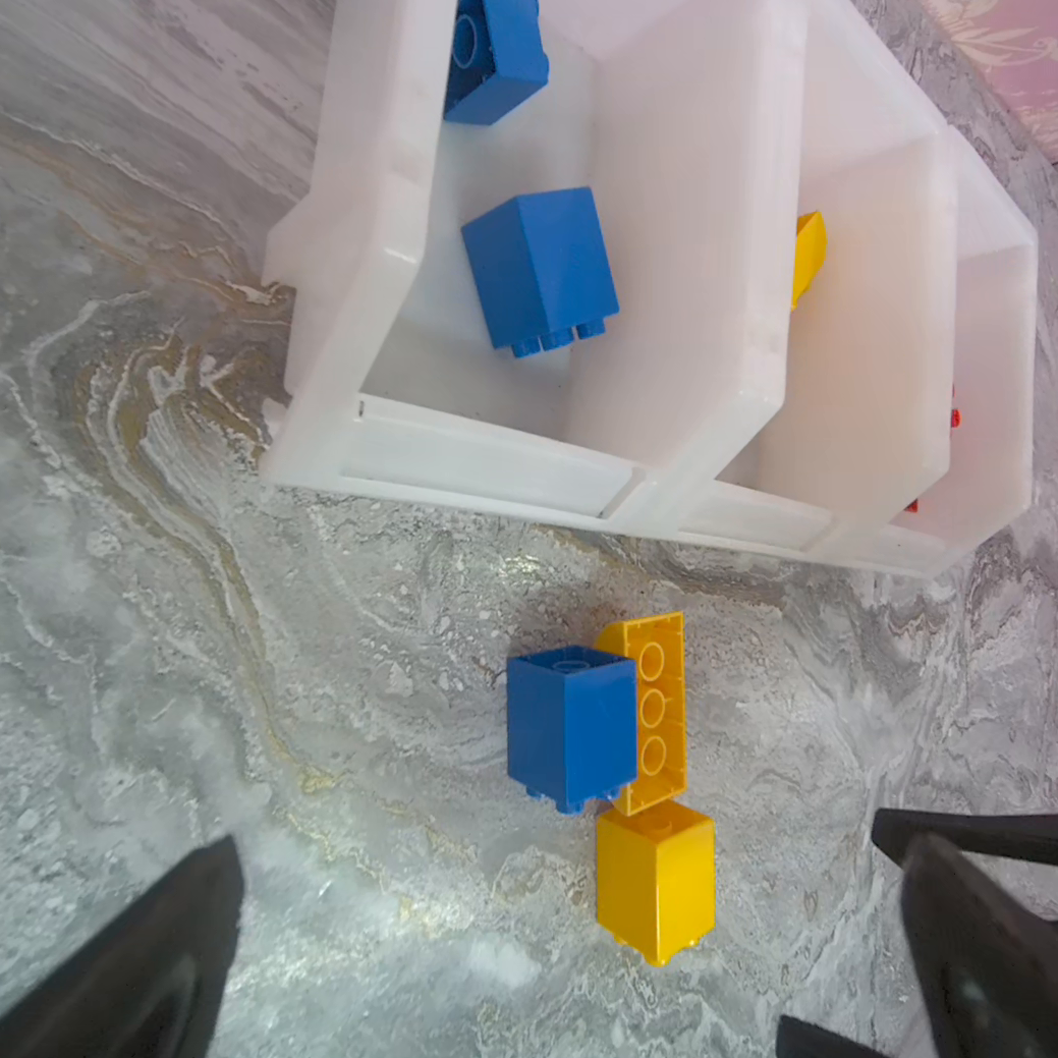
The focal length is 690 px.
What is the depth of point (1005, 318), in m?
0.368
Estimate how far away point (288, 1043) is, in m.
0.187
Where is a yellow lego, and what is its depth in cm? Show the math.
Location: (657, 846)
Edge pixels: (598, 884), (715, 882)
Size in pixels = √((715 - 598)² + (884 - 882)²) = 117 px
Actual size ≈ 4.3 cm
Distance = focal length · actual size / size in pixels = 690 · 4.3 / 117 = 25.4 cm
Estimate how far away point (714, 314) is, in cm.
20.6
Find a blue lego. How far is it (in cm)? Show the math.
Location: (569, 689)
Edge pixels: (508, 730), (637, 728)
Size in pixels = √((637 - 508)² + (730 - 728)²) = 129 px
Actual size ≈ 4.3 cm
Distance = focal length · actual size / size in pixels = 690 · 4.3 / 129 = 23.0 cm
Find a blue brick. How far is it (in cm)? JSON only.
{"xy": [501, 70], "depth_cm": 19.8}
